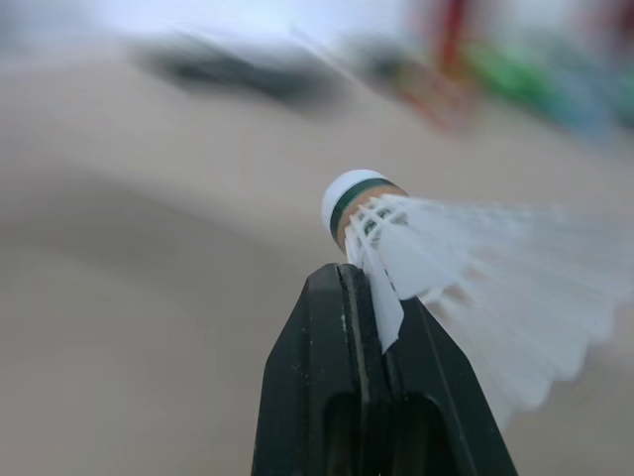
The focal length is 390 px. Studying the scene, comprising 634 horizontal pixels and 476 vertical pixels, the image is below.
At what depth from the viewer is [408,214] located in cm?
10.5

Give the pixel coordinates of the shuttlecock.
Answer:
(457,268)

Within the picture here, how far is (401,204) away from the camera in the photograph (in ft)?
0.36

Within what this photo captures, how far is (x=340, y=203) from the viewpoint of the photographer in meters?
0.11

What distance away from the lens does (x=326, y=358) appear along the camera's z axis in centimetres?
6.0

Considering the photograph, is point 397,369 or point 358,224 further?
point 358,224

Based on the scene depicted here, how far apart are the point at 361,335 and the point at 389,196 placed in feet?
0.19

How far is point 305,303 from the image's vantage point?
0.07 metres

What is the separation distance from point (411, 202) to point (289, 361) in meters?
0.07

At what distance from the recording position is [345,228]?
10.4cm

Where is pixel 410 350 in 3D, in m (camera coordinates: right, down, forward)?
(0.015, 0.018, 0.063)

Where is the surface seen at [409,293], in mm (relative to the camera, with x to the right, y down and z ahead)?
(18, 11, 75)

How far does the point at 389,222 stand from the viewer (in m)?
0.10

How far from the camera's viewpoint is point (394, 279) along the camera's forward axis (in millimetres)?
78
